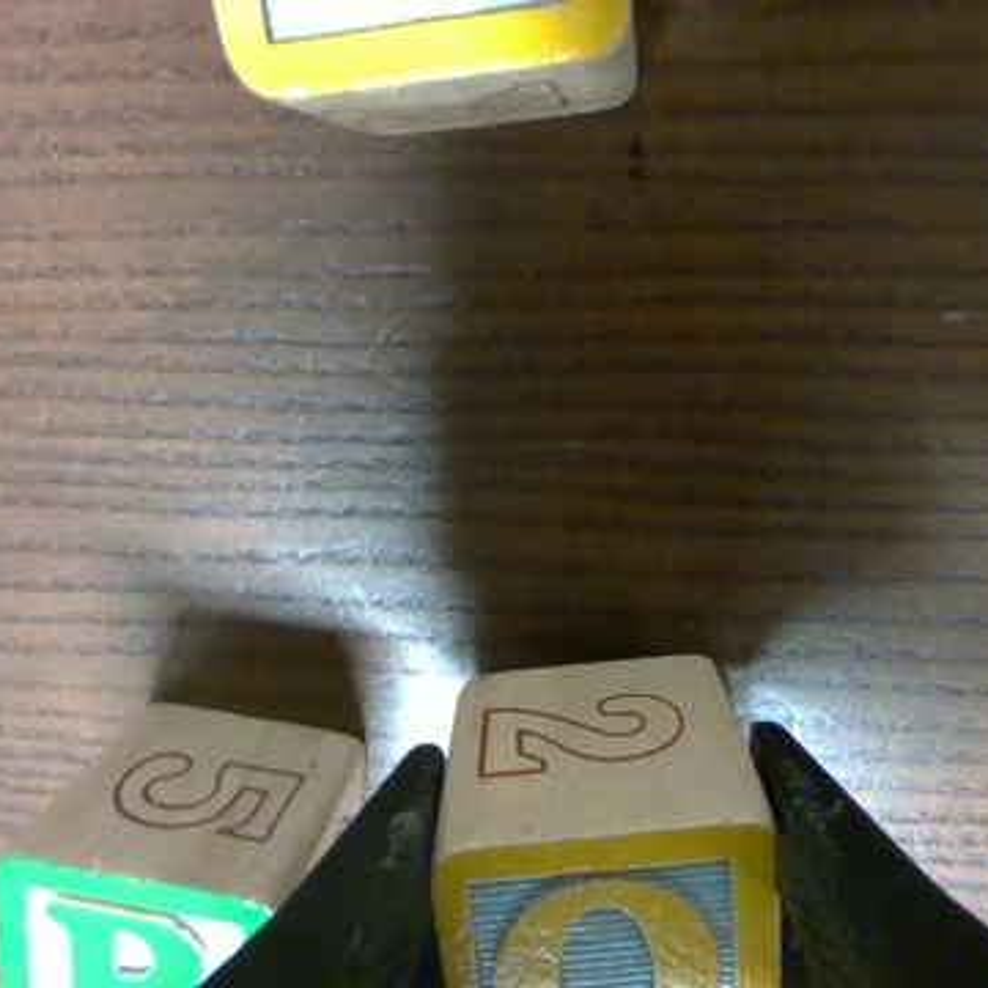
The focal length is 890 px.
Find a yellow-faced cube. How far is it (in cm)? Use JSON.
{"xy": [605, 821], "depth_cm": 7.7}
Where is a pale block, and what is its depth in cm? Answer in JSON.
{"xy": [174, 846], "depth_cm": 9.2}
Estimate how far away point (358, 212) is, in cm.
9.8
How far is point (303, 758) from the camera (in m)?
0.110
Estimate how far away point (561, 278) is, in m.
0.098
